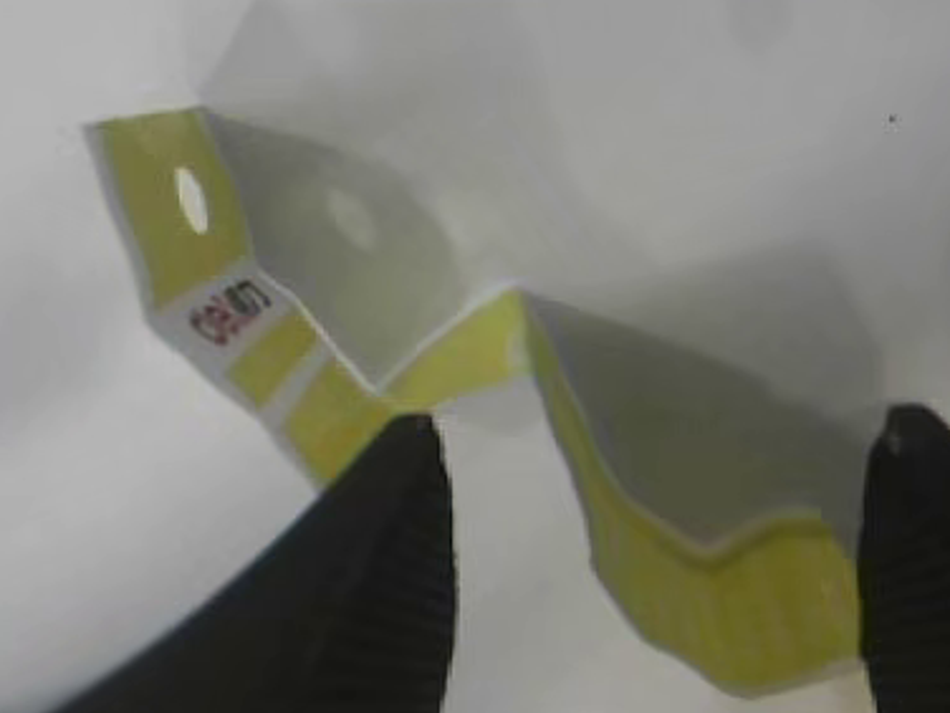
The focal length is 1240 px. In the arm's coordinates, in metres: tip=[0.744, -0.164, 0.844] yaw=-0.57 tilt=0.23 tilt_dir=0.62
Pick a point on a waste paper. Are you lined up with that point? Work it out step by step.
Waste paper: at (483, 388)
Going straight down, the gripper lands at: (615, 303)
Error right in the image ≈ -0.018 m
Error up in the image ≈ -0.010 m
Image right, in the arm's axes = (cos(yaw), sin(yaw)) = (cos(-0.57), sin(-0.57)) = (0.842, -0.540)
Image up, in the arm's axes = (-sin(yaw), cos(yaw)) = (0.540, 0.842)
Move = error right × image right + error up × image up = -0.018 × (0.842, -0.540) + (-0.010) × (0.540, 0.842) = (-0.021, 0.001) m
New position = tip + move = (0.744, -0.164) + (-0.021, 0.001) = (0.723, -0.163) m
Distance to move = √((-0.021)² + 0.001²) = 0.021 m
Lined up (within 0.02 m)? 0.021 ≥ 0.02, so no
